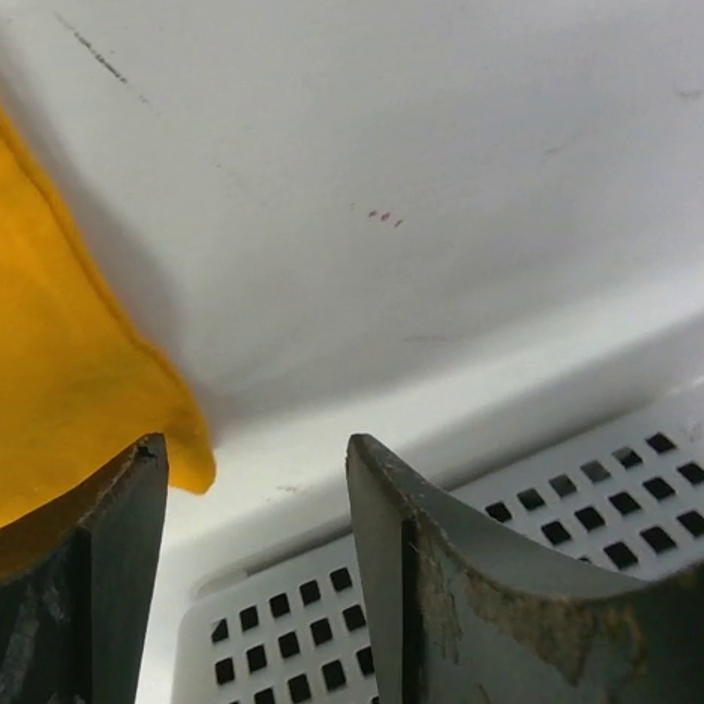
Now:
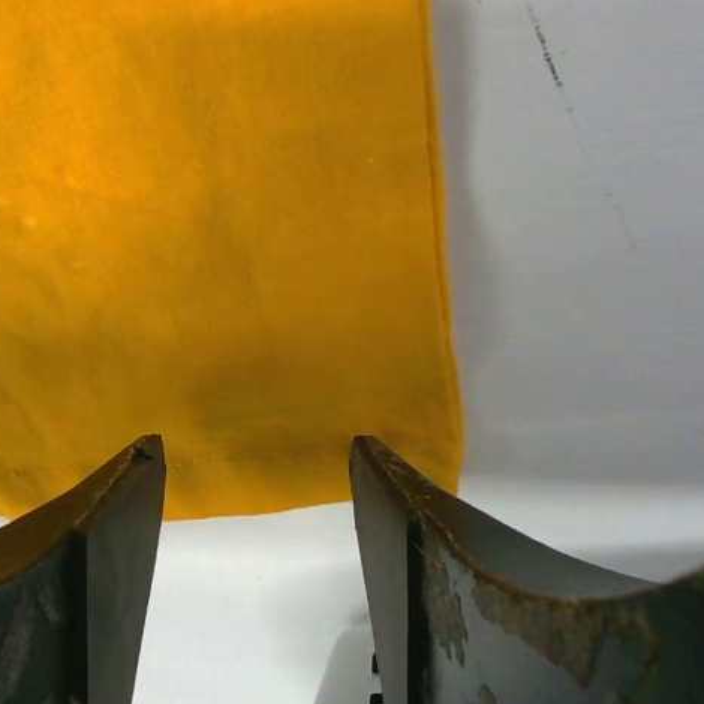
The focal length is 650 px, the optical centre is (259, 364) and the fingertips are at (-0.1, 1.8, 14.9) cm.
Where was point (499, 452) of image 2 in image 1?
[236, 412]
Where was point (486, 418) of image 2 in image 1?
[210, 386]
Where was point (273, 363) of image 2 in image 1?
out of view
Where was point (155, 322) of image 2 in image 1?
out of view
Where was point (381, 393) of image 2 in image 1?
[99, 399]
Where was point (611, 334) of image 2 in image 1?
[282, 284]
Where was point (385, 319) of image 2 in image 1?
[69, 333]
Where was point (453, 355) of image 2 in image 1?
[146, 347]
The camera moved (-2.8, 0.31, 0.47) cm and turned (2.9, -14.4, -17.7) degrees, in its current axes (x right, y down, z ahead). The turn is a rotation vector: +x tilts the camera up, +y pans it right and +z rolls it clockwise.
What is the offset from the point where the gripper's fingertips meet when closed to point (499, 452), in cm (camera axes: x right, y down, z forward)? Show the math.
Match in image 1: (236, 412)
Lens distortion: small
Corrected for the turn = (236, 412) rotated by (-2.9, 14.4, 17.7) degrees = (380, 462)
Disparity in x = 380 − 499 = -119 px
Pixels from centre = 380 − 259 = 121 px
Depth = (focal length × move right − pixels from centre × move ahead) / disparity = (650 × (-2.8) − 121 × 0.47) / (-119) = (-1820 − 56.87) / (-119) = -1876.87 / (-119) = 15.8 cm
Right of the camera = (x − centre x) × depth / focal length = (499 − 259) × 15.8 / 650 = 5.8 cm
Down from the camera = (y − centre y) × depth / focal length = (452 − 364) × 15.8 / 650 = 2.1 cm
Offset = (right, down, depth) − fingertips = (5.8, 2.1, 15.8) − (-0.1, 1.8, 14.9) = (5.9, 0.3, 0.9) cm
Between the fingers? no
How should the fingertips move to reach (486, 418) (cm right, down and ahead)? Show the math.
Match in image 1: (210, 386)
Lens distortion: small
Corrected for the turn = (210, 386) rotated by (-2.9, 14.4, 17.7) degrees = (363, 428)
Disparity in x = 363 − 486 = -123 px
Pixels from centre = 363 − 259 = 104 px
Depth = (focal length × move right − pixels from centre × move ahead) / disparity = (650 × (-2.8) − 104 × 0.47) / (-123) = (-1820 − 48.88) / (-123) = -1868.88 / (-123) = 15.2 cm
Right of the camera = (x − centre x) × depth / focal length = (486 − 259) × 15.2 / 650 = 5.3 cm
Down from the camera = (y − centre y) × depth / focal length = (418 − 364) × 15.2 / 650 = 1.3 cm
Offset = (right, down, depth) − fingertips = (5.3, 1.3, 15.2) − (-0.1, 1.8, 14.9) = (5.4, -0.5, 0.3) cm
Between the fingers? no
